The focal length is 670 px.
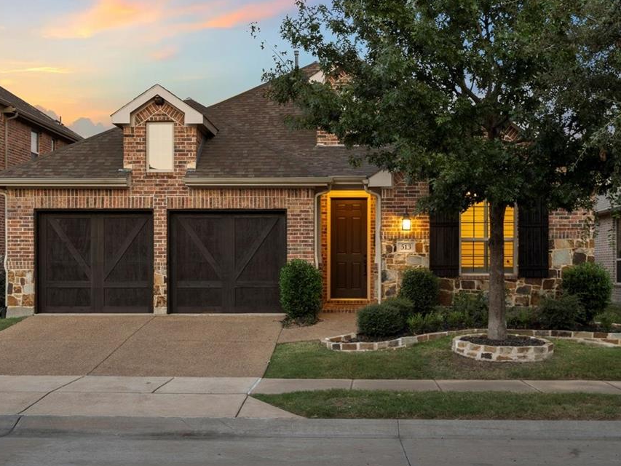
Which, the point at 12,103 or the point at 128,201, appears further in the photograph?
the point at 12,103

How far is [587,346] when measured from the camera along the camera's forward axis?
11.5 metres

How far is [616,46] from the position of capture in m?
8.15

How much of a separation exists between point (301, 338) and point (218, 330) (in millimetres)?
1772

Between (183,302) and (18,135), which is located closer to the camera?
(183,302)

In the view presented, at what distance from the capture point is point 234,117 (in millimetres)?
18938

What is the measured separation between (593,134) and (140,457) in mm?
6140

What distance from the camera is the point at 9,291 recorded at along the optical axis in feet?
49.7

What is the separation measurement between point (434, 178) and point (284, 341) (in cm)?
442

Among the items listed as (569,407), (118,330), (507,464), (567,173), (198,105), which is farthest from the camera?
(198,105)

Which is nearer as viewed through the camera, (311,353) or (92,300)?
(311,353)

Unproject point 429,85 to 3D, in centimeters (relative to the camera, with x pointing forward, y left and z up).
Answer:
(1050, -187, 231)

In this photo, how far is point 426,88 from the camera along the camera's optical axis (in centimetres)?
957

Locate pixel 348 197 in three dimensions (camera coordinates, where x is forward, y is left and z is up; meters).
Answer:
(16.36, -0.92, 0.86)

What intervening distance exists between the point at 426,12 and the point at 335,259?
25.3 feet

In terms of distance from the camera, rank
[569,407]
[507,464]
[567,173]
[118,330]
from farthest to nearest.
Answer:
[118,330], [567,173], [569,407], [507,464]

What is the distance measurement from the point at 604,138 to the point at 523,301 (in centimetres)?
739

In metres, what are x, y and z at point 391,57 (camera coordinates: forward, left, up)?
(9.19, -1.11, 2.39)

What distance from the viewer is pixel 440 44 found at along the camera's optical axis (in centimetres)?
967

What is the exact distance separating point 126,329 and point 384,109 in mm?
6920

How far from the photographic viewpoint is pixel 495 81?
10.4m

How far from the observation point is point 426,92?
31.3ft

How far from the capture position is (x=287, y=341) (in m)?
12.5
